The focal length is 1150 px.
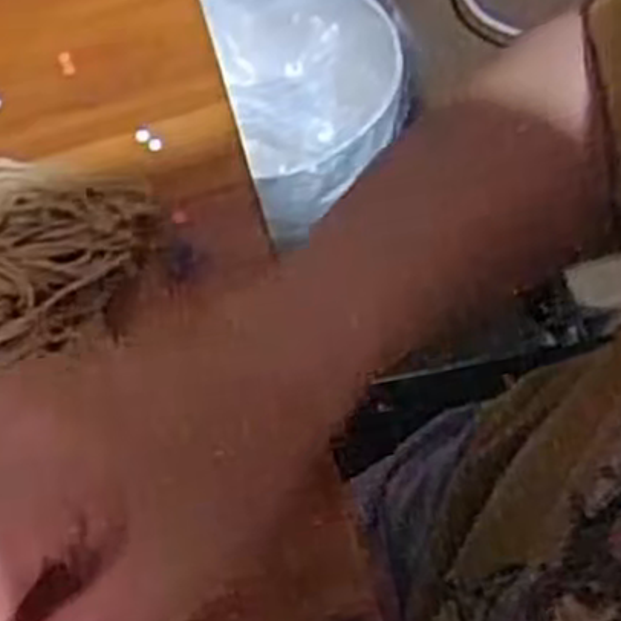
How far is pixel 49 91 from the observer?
1.495ft

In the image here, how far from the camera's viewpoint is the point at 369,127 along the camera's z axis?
76.5 centimetres

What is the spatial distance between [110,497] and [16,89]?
260 mm

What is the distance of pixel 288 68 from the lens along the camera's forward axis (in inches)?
31.20

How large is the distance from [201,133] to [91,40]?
0.07 metres

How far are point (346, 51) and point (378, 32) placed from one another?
25 millimetres

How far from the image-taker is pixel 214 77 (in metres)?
0.46

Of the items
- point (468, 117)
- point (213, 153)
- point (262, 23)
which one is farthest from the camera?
point (262, 23)

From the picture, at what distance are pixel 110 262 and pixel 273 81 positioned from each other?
40.9cm

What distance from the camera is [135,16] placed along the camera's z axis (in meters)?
0.47

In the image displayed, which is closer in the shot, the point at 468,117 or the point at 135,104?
the point at 468,117

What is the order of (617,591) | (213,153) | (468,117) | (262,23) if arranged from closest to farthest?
(617,591), (468,117), (213,153), (262,23)

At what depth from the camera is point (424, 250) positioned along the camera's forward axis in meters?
0.39

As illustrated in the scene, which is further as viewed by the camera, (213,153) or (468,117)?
(213,153)

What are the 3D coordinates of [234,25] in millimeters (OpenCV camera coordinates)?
(-54, -204, 815)

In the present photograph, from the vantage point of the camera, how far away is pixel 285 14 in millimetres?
828

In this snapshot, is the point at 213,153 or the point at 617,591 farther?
the point at 213,153

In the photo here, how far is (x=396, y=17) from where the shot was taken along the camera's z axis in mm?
791

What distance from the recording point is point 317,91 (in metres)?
0.79

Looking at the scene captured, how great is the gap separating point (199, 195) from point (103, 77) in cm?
7.0

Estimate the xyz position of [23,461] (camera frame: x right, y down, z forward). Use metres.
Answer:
(-0.060, 0.031, 0.237)

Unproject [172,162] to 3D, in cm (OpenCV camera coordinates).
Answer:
(-5.3, -5.7, 44.0)

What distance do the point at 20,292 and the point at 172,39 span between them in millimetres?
139
